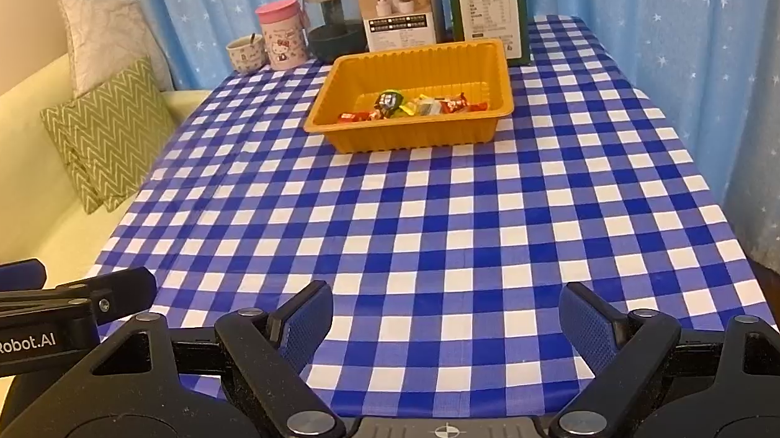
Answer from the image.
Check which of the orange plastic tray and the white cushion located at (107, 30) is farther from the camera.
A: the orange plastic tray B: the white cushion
B
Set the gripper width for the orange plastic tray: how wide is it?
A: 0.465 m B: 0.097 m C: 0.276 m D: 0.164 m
C
